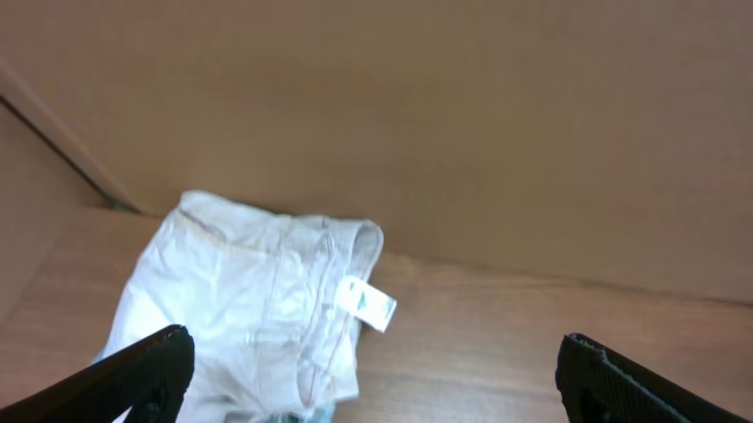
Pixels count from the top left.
Let me know the depth of the cloth at (241, 266). (in m) Answer: 0.438m
Is the cloth at (241, 266) located at the right of the gripper, in this picture? Answer: no
Does the small white label at (365, 301) lie on the left-hand or right-hand side of the gripper? Answer: left
How far past the fingertips, in the pointing direction, is the small white label at (365, 301) in m? Answer: 0.282m
